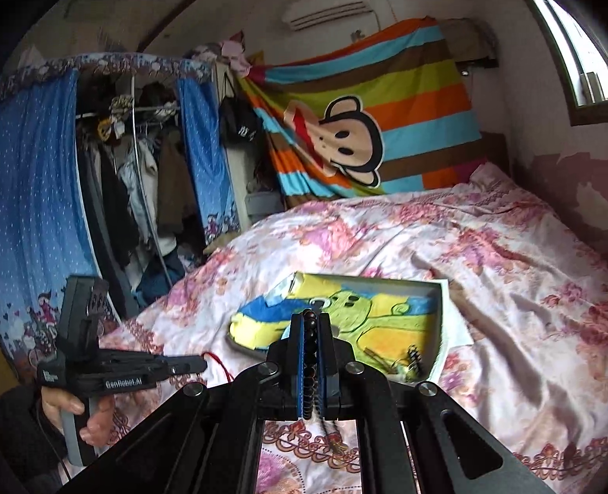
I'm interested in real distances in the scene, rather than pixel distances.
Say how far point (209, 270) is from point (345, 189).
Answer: approximately 1103 mm
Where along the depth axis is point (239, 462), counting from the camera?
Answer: approximately 38 mm
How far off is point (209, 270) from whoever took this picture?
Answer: approximately 682 mm
